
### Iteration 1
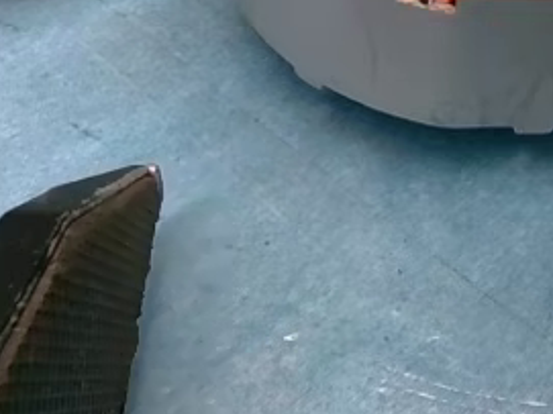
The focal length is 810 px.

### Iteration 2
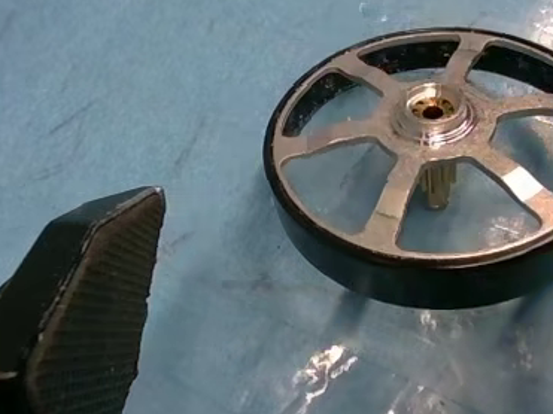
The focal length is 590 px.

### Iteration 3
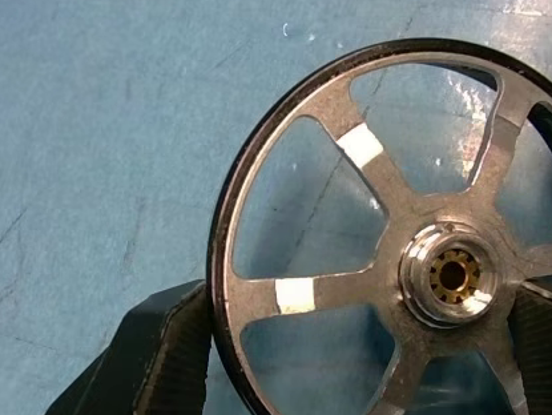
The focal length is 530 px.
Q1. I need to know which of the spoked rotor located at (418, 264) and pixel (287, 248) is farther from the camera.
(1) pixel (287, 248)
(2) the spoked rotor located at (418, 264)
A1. (1) pixel (287, 248)

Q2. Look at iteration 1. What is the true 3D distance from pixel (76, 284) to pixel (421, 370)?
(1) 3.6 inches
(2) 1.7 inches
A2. (2) 1.7 inches

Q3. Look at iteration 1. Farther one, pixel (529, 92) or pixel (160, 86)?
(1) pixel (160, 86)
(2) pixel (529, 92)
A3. (1) pixel (160, 86)

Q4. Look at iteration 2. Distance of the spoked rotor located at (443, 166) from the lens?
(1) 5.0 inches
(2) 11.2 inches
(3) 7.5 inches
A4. (1) 5.0 inches

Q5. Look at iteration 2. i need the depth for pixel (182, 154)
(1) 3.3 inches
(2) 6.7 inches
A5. (2) 6.7 inches

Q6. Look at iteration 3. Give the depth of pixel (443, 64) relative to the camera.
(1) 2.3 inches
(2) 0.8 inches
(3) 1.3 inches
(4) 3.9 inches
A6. (4) 3.9 inches

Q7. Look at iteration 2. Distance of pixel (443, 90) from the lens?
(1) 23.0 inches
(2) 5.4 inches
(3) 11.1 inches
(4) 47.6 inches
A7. (2) 5.4 inches

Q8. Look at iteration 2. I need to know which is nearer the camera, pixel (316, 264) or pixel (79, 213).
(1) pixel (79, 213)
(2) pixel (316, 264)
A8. (1) pixel (79, 213)

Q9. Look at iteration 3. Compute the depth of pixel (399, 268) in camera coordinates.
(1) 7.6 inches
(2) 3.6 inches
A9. (2) 3.6 inches

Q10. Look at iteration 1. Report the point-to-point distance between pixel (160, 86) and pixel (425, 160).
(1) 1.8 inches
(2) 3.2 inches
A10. (1) 1.8 inches

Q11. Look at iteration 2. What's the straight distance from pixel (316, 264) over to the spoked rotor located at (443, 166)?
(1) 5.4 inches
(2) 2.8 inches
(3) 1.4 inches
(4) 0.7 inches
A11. (3) 1.4 inches

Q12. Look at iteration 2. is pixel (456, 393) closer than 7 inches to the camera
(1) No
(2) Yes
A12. (2) Yes

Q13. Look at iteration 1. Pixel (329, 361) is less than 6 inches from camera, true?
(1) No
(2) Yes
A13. (2) Yes

